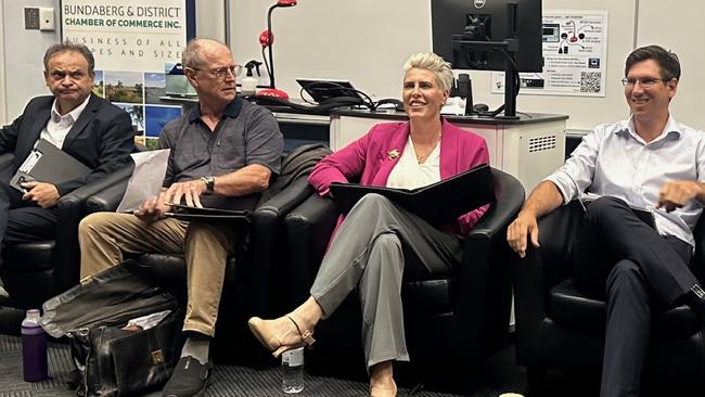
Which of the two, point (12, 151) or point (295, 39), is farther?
point (295, 39)

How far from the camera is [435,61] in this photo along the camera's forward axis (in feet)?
11.3

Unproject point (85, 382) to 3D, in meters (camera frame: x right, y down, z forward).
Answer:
(-0.89, 0.61, 3.15)

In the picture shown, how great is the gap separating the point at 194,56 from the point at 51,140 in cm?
78

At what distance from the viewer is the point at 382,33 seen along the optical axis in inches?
199

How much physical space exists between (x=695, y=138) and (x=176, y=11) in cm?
301

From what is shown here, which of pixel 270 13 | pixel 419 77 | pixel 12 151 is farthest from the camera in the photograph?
pixel 270 13

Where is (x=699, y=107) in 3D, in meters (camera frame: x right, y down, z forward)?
(1.60, -0.42, 4.39)

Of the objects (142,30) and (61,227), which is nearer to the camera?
(61,227)

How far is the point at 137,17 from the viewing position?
5305mm

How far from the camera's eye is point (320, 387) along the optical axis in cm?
329

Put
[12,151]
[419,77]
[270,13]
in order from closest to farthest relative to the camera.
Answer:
[419,77] < [12,151] < [270,13]

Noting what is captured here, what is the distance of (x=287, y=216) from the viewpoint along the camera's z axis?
10.7 ft

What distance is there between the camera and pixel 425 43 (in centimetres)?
497

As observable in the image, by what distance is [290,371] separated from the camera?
3348 millimetres

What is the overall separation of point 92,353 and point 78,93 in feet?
4.15

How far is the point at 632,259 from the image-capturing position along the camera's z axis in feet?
9.44

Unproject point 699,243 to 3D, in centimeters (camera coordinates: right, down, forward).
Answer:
(114, 15, 312)

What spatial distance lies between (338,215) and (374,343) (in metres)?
0.60

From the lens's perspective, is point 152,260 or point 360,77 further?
point 360,77

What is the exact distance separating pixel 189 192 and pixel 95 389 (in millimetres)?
743

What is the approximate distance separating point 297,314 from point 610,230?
3.34ft

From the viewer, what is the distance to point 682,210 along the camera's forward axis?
10.4 feet
